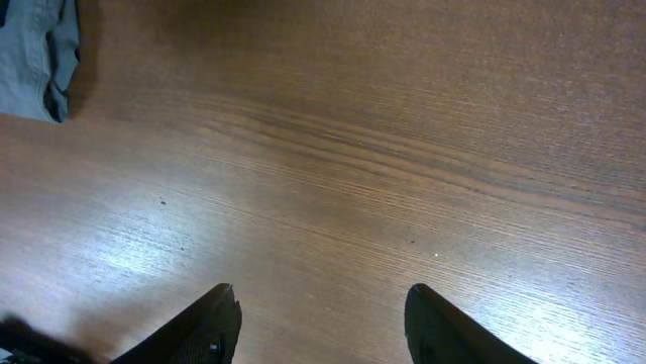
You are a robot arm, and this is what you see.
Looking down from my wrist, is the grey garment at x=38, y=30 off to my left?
yes
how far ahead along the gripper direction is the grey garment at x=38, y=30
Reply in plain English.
Approximately 11.0 inches.
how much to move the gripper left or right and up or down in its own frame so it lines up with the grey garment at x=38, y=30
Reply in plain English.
Move 11.0 inches left and 2.9 inches up.
